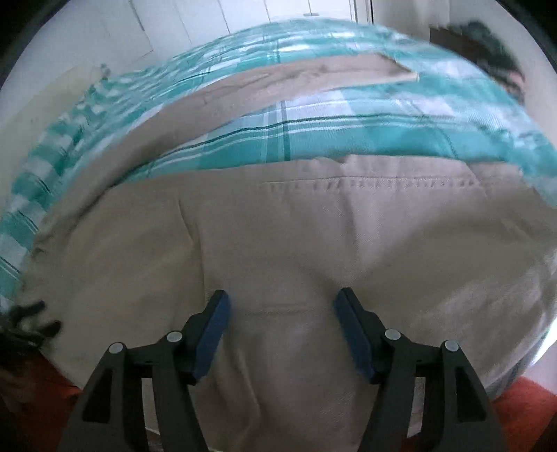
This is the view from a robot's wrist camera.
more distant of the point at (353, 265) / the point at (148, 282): the point at (148, 282)
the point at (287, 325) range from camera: 0.108 m
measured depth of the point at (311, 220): 0.135 m
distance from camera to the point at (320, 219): 0.133 m
